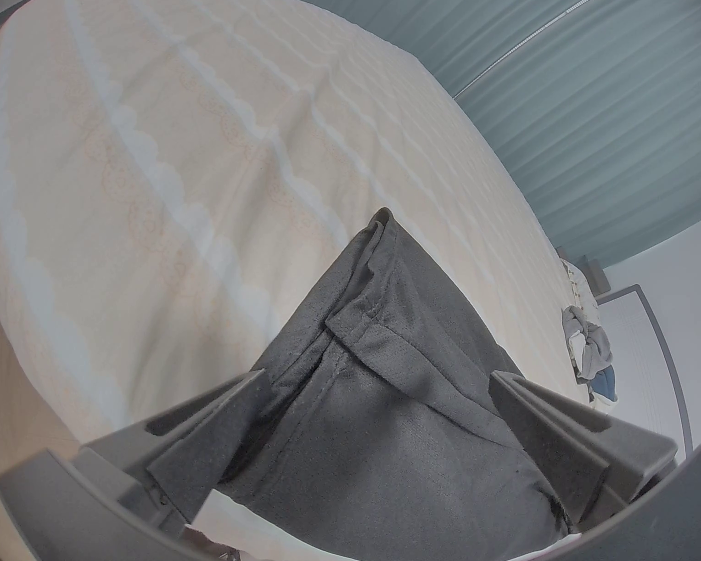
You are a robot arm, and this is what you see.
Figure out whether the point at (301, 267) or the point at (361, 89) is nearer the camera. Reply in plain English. Of the point at (361, 89) and the point at (301, 267), the shallower in depth is the point at (301, 267).
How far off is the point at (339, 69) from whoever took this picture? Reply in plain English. The picture puts the point at (339, 69) at a depth of 0.263 m.
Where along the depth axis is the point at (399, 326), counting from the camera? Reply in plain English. The point at (399, 326) appears at a camera distance of 0.142 m.
